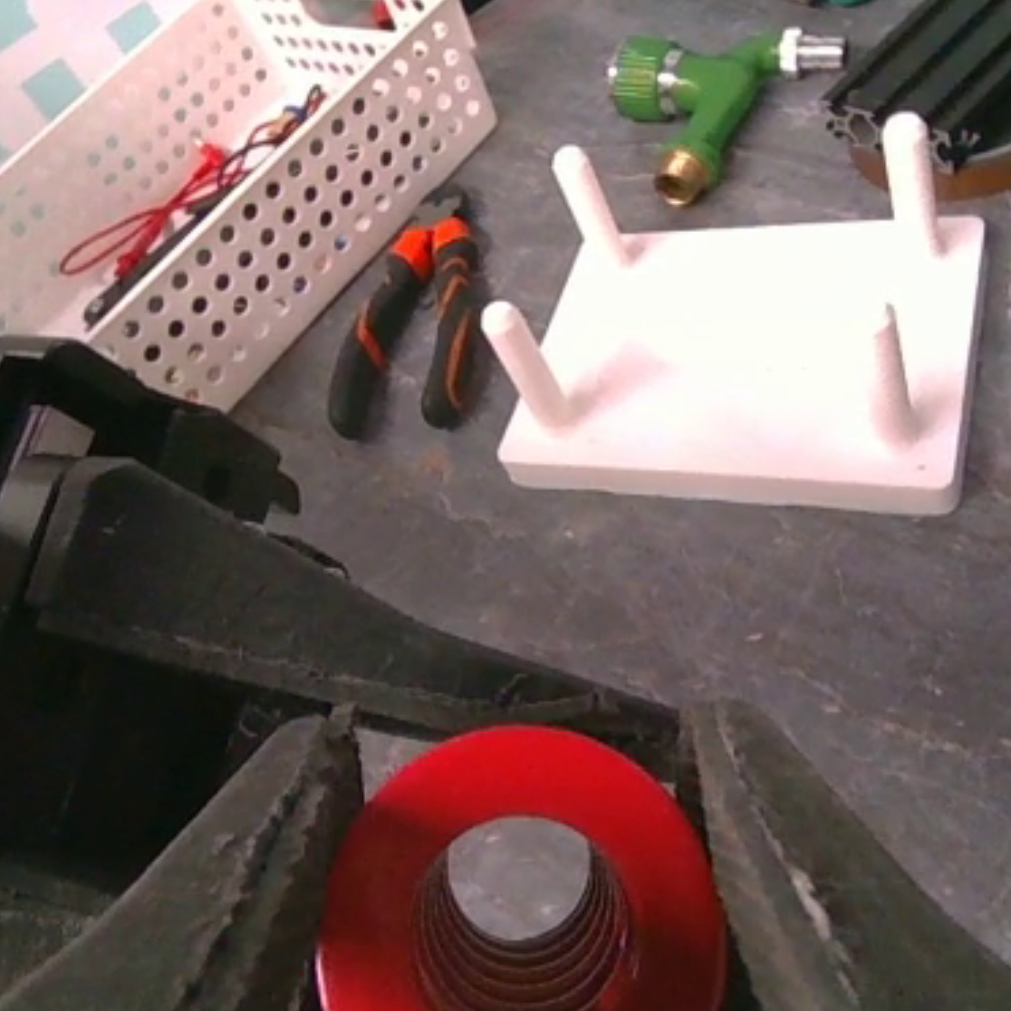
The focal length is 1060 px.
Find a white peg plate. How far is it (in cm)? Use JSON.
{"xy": [754, 365], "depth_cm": 37.6}
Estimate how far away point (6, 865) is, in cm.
11.9
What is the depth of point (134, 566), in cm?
12.3
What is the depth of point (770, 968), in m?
0.07
